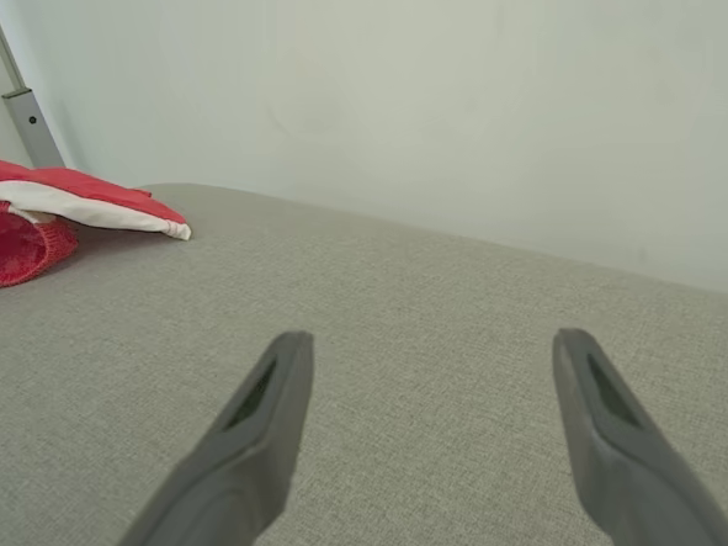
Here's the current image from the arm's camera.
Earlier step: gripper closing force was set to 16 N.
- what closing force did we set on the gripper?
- 16 N
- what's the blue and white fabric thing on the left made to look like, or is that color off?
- color's off, it's red and white
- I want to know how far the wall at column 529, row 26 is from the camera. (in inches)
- 19.0 in
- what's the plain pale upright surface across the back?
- a wall
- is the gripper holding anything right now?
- No, there's nothing between the fingers.
